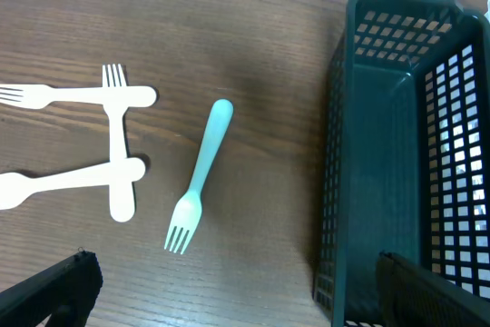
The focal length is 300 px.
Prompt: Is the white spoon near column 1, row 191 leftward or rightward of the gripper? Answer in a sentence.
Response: In this image, the white spoon near column 1, row 191 sits on the gripper's left.

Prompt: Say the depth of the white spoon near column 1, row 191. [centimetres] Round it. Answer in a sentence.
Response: The camera sees the white spoon near column 1, row 191 at a depth of 27 cm.

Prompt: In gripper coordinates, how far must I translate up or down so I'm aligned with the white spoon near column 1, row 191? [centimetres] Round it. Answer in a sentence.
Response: The TCP, moving up or down in the gripper frame to center on the white spoon near column 1, row 191, needs to go 7 cm down.

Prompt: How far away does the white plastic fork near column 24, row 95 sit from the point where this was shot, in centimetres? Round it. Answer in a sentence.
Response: From where the picture was taken, the white plastic fork near column 24, row 95 is about 30 cm away.

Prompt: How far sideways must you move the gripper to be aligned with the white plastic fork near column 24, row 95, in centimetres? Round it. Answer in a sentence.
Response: To be in line with the white plastic fork near column 24, row 95, the fingertips should slide 22 cm to the left.

